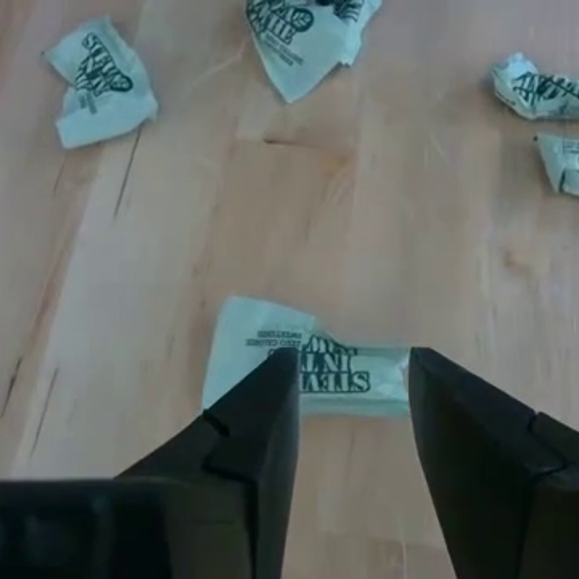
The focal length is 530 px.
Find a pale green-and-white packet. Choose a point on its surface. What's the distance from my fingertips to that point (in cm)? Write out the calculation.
Where the fingertips would meet: at (366, 376), depth: about 10.9 cm
Pale green-and-white packet: at (353, 375), depth: about 14.9 cm
Ahead = object depth - fingertip depth = 14.9 - 10.9 = 4.0 cm
Right of the fingertips: about 0.0 cm
Down from the fingertips: about 0.7 cm
Distance = sqrt(ahead^2 + right^2 + down^2) = sqrt(4.0^2 + 0.0^2 + 0.7^2) = 4.1 cm
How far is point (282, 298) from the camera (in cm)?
16.7
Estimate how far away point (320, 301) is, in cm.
16.6
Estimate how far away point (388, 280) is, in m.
0.168
